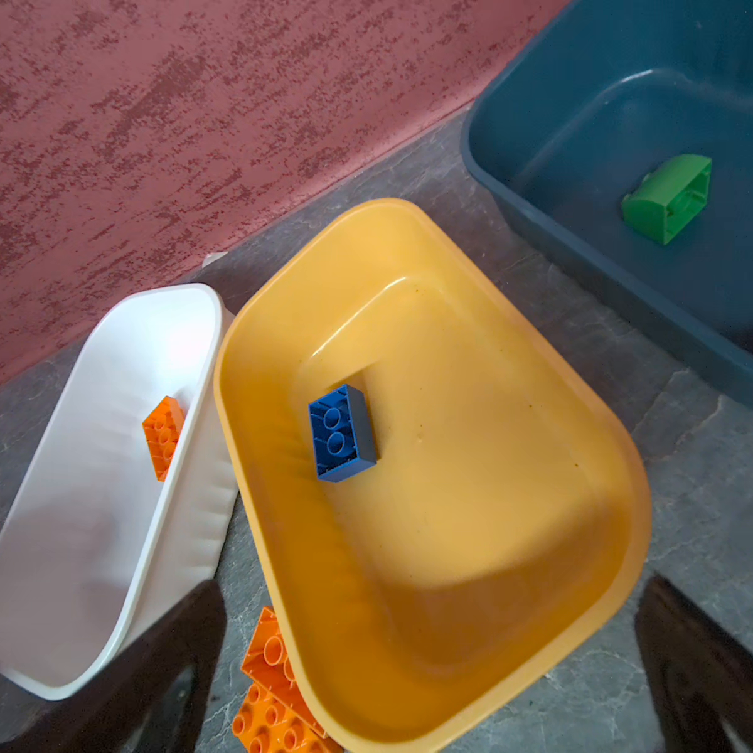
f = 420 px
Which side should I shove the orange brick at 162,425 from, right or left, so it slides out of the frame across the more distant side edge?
left
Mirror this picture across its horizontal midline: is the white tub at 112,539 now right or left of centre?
left
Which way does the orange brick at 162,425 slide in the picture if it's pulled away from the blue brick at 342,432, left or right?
left
